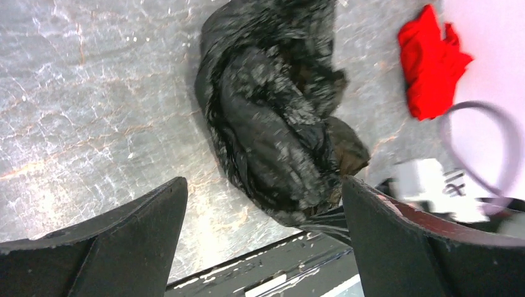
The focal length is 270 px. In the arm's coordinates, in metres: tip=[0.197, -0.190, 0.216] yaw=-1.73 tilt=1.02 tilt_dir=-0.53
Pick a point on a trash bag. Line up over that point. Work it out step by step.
Trash bag: pixel (272, 117)
Spot straight below the gripper: (178, 170)
Offset right in the image ≈ 0.083 m
Offset up in the image ≈ 0.058 m
Image right, in the arm's axes = (cos(yaw), sin(yaw)) = (cos(-1.73), sin(-1.73)) = (-0.159, -0.987)
Image up, in the arm's axes = (-sin(yaw), cos(yaw)) = (0.987, -0.159)
Move = offset right · image right + offset up · image up = 0.083 · (-0.159, -0.987) + 0.058 · (0.987, -0.159) = (0.044, -0.091) m
New position = tip + move = (0.197, -0.190) + (0.044, -0.091) = (0.241, -0.281) m
Distance to move = √(0.044² + (-0.091)²) = 0.101 m
Lined up before the move (within 0.02 m)? 0.101 ≥ 0.02, so no
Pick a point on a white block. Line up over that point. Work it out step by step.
White block: pixel (427, 182)
Spot straight below the gripper: (178, 170)
Offset right in the image ≈ 0.162 m
Offset up in the image ≈ -0.010 m
Image right, in the arm's axes = (cos(yaw), sin(yaw)) = (cos(-1.73), sin(-1.73)) = (-0.159, -0.987)
Image up, in the arm's axes = (-sin(yaw), cos(yaw)) = (0.987, -0.159)
Move = offset right · image right + offset up · image up = 0.162 · (-0.159, -0.987) + (-0.010) · (0.987, -0.159) = (-0.036, -0.158) m
New position = tip + move = (0.197, -0.190) + (-0.036, -0.158) = (0.161, -0.348) m
Distance to move = √((-0.036)² + (-0.158)²) = 0.162 m
Lined up before the move (within 0.02 m)? 0.162 ≥ 0.02, so no
